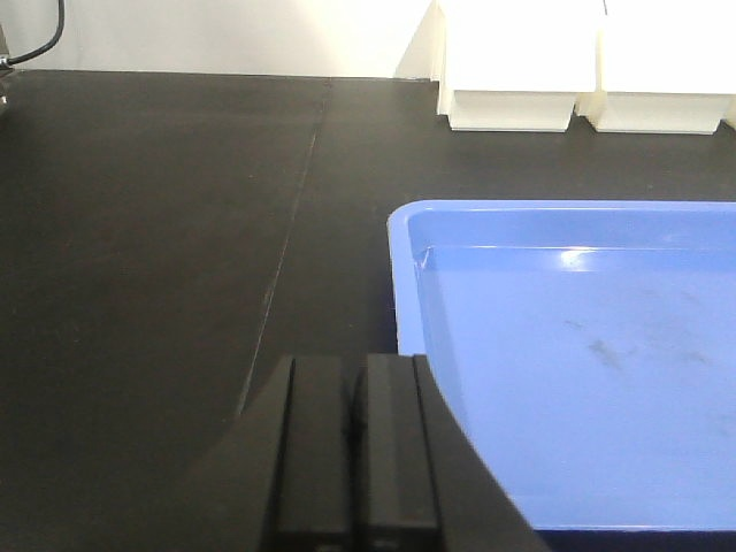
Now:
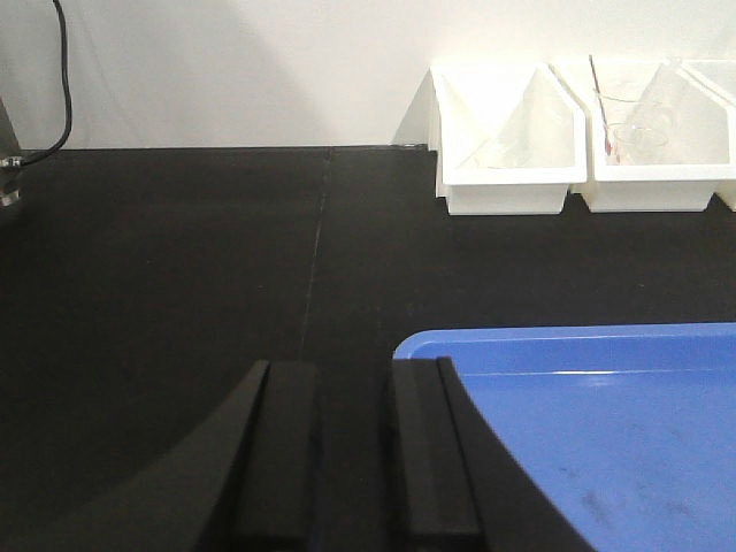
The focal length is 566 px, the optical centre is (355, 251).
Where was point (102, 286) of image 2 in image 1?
[84, 170]
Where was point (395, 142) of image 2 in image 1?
[396, 75]
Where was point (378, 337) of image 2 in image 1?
[373, 218]
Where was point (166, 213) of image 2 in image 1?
[155, 119]
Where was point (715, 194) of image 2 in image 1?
[723, 121]
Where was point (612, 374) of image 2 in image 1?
[621, 250]
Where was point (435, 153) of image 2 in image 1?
[437, 82]
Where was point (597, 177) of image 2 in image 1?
[605, 88]
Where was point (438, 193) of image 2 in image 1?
[440, 111]
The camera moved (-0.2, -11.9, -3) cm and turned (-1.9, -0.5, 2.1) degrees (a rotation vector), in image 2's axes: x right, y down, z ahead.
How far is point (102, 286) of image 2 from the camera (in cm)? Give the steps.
Same point in image 1: (84, 170)
Lens distortion: small
Without the rotation = (84, 170) rotated by (1.9, 0.5, -2.1) degrees = (86, 161)
Shift in y = 161 - 286 = -125 px
Pixels from centre = 161 - 251 = -90 px
Depth = (focal length * move down - pixels from centre * move ahead) / shift = (566 * (-11.9) - (-90) * (-3)) / (-125) = (-6735.4 - 270) / (-125) = -7005.4 / (-125) = 56.0 cm
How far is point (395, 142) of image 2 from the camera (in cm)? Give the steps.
Same point in image 1: (396, 75)
Lens distortion: small
Without the rotation = (396, 75) rotated by (1.9, 0.5, -2.1) degrees = (395, 53)
Shift in y = 53 - 142 = -89 px
Pixels from centre = 53 - 251 = -198 px
Depth = (focal length * move down - pixels from centre * move ahead) / shift = (566 * (-11.9) - (-198) * (-3)) / (-89) = (-6735.4 - 594) / (-89) = -7329.4 / (-89) = 82.4 cm
